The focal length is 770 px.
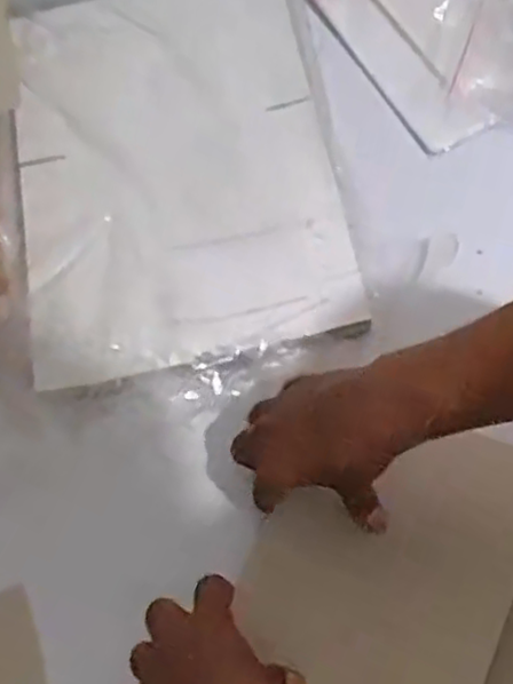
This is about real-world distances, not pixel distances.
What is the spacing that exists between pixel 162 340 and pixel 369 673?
252mm

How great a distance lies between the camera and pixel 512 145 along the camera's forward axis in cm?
58.7

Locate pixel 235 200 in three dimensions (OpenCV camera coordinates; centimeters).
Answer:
(-1.6, -10.6, 58.1)

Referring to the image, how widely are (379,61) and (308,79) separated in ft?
0.217

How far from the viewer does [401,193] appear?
0.575 m

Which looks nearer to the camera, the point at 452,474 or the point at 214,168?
the point at 452,474

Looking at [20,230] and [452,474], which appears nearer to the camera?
[452,474]

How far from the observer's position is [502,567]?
0.486 metres

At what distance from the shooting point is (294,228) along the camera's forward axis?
56.5 centimetres

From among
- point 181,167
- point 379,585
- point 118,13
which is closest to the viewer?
point 379,585

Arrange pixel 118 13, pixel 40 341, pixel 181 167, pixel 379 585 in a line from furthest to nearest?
pixel 118 13
pixel 181 167
pixel 40 341
pixel 379 585

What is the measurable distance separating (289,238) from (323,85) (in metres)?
0.141

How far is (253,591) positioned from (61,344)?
211 mm

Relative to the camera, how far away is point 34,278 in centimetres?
55.2

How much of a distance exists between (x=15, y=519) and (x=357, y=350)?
265 mm

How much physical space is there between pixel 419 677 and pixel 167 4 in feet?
1.811

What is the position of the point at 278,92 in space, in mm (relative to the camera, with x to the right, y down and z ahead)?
(18, -198, 611)

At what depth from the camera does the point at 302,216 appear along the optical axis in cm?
56.8

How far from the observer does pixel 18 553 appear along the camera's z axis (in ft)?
1.780

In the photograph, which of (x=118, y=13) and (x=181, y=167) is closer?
(x=181, y=167)

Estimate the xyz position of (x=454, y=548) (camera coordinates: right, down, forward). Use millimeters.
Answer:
(127, 133, 493)

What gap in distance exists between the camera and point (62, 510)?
54.2 centimetres

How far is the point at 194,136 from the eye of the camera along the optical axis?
60.7 centimetres
